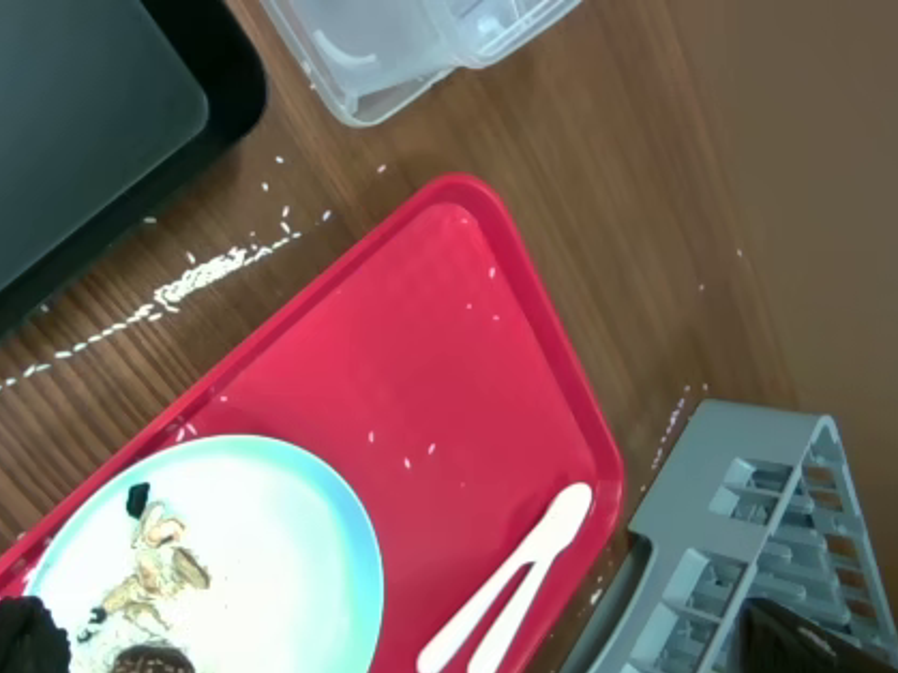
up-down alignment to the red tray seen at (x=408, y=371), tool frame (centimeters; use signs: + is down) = 10
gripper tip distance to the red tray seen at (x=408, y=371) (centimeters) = 32
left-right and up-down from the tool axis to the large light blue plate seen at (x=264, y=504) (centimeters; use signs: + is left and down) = 7, 13
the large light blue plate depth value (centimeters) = 34
